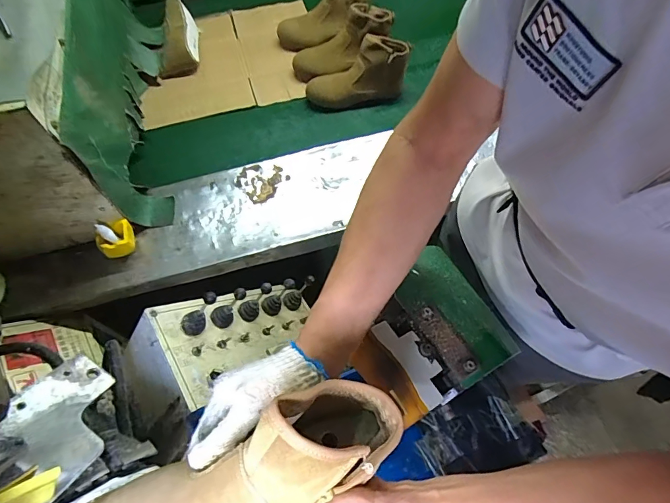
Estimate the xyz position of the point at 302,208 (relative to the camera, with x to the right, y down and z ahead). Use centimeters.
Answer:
(-7.2, -9.5, 90.1)

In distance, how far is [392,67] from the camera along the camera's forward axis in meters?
1.05

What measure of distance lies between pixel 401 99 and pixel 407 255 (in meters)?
0.84

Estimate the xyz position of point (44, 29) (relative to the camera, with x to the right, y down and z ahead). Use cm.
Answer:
(-50.1, -38.2, 70.6)

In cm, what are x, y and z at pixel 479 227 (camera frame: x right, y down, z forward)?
(20.3, -3.4, 57.5)

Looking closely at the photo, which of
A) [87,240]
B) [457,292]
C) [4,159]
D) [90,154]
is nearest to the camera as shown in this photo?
[457,292]

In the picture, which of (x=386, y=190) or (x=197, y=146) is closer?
(x=386, y=190)

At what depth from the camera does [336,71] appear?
109.8cm

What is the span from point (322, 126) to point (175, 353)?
0.71 metres

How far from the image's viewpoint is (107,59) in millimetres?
992

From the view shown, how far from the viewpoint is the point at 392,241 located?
0.40 metres

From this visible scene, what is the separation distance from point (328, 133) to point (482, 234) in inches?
26.18

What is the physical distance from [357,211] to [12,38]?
63.9 cm

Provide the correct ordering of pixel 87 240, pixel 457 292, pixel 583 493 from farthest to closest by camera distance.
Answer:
1. pixel 87 240
2. pixel 457 292
3. pixel 583 493

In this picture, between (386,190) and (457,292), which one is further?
(457,292)

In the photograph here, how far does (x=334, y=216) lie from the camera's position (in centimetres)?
88.6

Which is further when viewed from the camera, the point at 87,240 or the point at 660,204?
the point at 87,240

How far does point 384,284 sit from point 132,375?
0.55 metres

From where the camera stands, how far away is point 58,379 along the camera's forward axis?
36.8 centimetres

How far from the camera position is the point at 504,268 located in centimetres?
52.5

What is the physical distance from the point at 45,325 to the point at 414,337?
0.75 metres

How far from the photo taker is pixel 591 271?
31.2 cm

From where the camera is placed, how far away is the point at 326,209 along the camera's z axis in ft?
2.95
